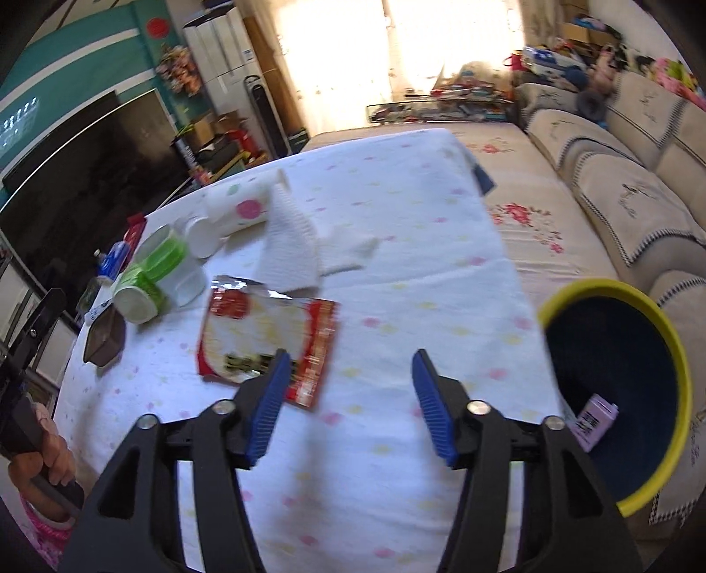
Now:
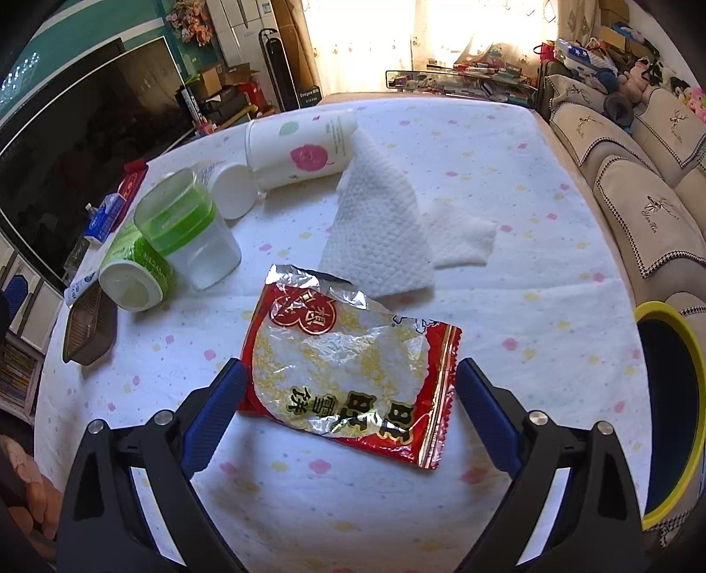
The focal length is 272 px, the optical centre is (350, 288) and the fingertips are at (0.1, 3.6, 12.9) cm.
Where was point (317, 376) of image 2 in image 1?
[239, 345]
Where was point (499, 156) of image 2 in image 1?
[403, 179]
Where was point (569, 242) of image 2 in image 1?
[450, 237]
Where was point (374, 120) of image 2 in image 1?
[307, 170]
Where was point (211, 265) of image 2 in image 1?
[188, 289]
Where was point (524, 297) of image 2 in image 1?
[392, 287]
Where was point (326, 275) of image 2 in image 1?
[247, 280]
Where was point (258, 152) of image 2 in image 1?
[215, 209]
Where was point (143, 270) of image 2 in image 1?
[143, 293]
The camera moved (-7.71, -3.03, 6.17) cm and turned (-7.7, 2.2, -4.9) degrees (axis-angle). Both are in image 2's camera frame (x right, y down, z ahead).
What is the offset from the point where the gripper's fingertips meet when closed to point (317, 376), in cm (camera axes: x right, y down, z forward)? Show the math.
In image 1: (239, 345)
Lens distortion: too large to triangulate
Depth ≈ 11.6 cm
Right of the camera ≈ -1.5 cm
Down from the camera ≈ 3.9 cm
Offset = (right, down, depth) - fingertips = (-1.5, 3.9, 11.6) - (0.1, 3.6, 12.9) = (-1.6, 0.3, -1.3) cm
Between the fingers? yes
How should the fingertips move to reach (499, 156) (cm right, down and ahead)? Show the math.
In image 1: (403, 179)
Lens distortion: too large to triangulate
Depth ≈ 19.8 cm
Right of the camera ≈ 13.6 cm
Down from the camera ≈ -12.1 cm
Offset = (right, down, depth) - fingertips = (13.6, -12.1, 19.8) - (0.1, 3.6, 12.9) = (13.5, -15.7, 6.9) cm
Between the fingers? no
